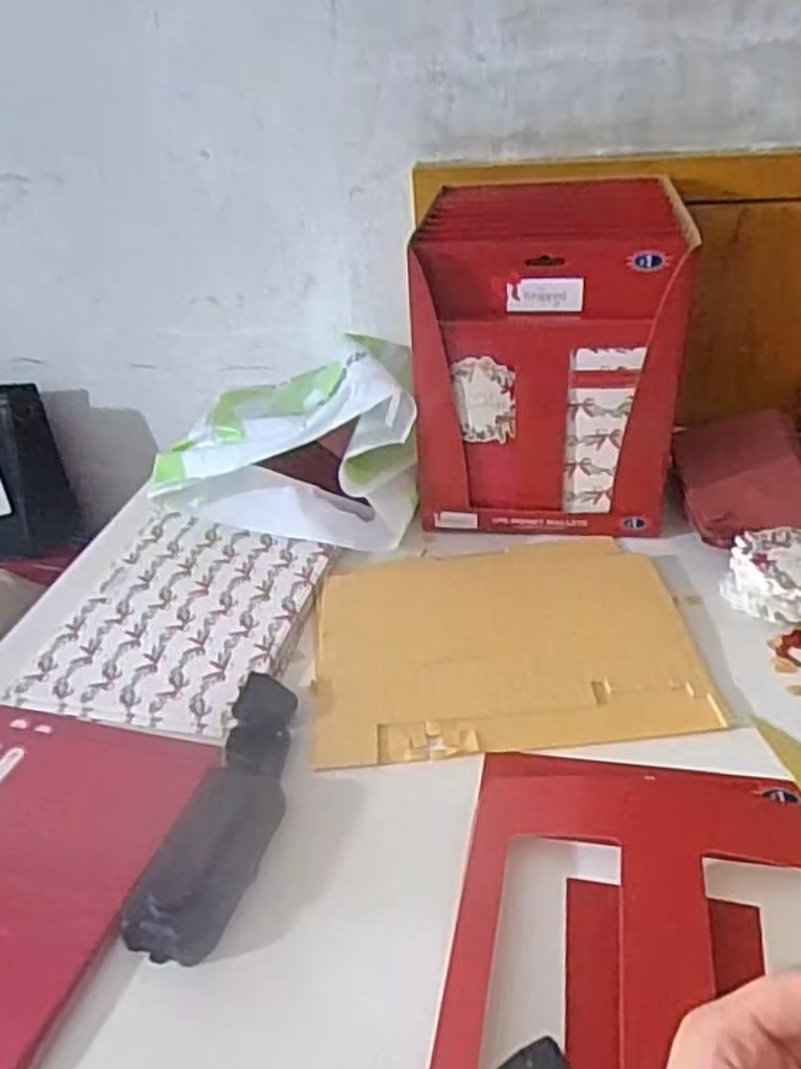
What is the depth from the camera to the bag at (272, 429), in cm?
77.3
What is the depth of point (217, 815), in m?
0.467
